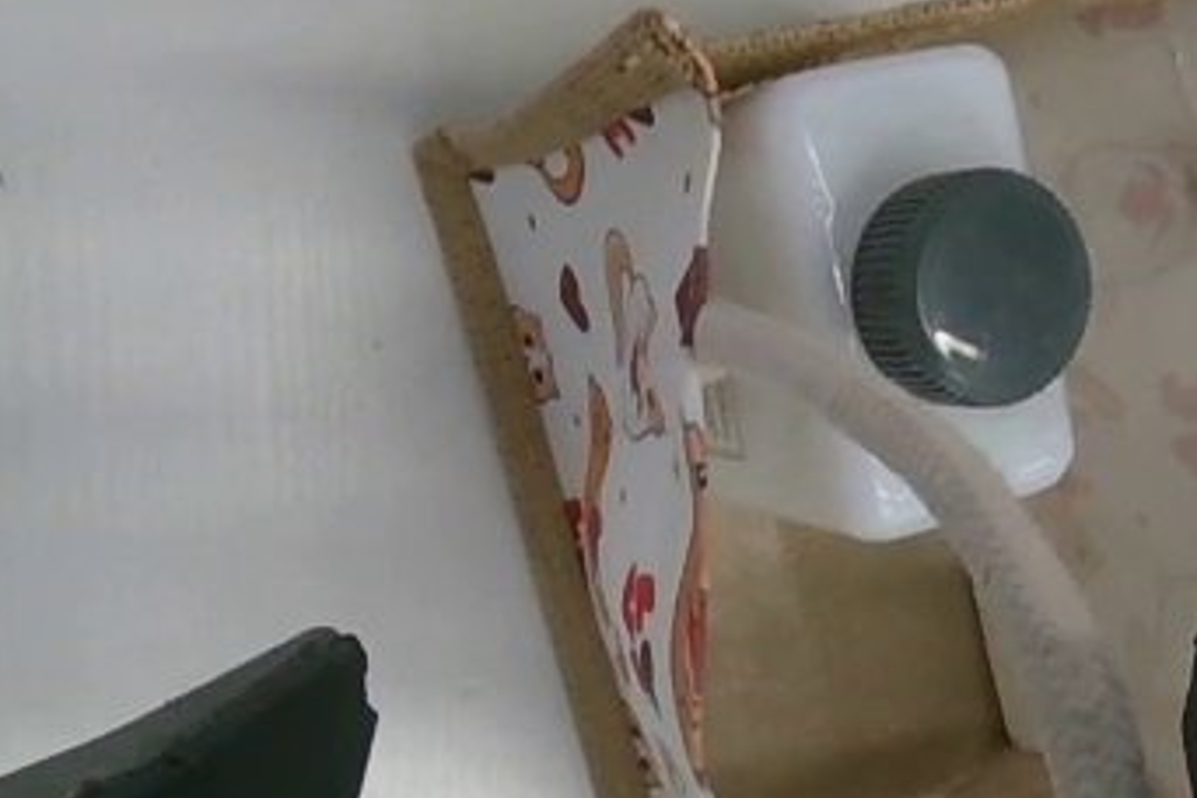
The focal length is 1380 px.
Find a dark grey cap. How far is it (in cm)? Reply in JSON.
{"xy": [967, 278], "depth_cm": 19.8}
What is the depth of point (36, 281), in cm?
30.6
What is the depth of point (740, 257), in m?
0.214
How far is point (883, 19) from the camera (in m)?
0.218
